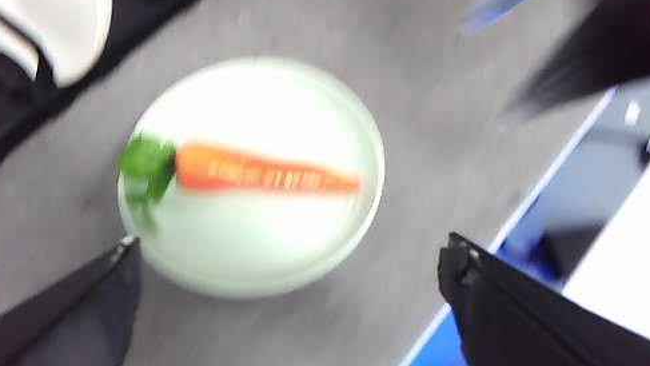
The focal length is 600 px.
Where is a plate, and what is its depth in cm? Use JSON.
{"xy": [236, 242], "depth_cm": 45.4}
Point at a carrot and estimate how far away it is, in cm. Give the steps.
Position in the image: (207, 166)
Opposite edges: (176, 165), (324, 169)
Apparent size = sqrt((324 - 176)**2 + (169 - 165)**2) = 148 px
Real size ~ 11.5 cm
Depth = focal length * real size / apparent size = 600 * 11.5 / 148 = 46.6 cm
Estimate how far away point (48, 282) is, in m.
0.446
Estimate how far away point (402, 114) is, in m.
0.515
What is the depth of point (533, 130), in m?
0.502
